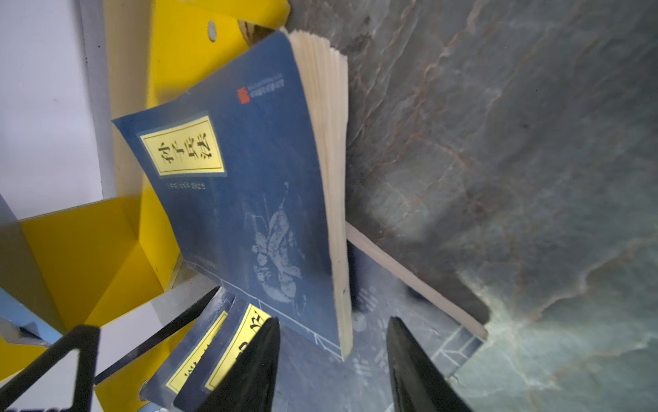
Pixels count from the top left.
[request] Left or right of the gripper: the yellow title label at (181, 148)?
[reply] left
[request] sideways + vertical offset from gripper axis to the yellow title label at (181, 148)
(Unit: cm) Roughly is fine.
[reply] Move the gripper 10cm to the left and 5cm up.
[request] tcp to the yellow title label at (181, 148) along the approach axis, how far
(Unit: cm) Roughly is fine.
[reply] That'd be 9cm.
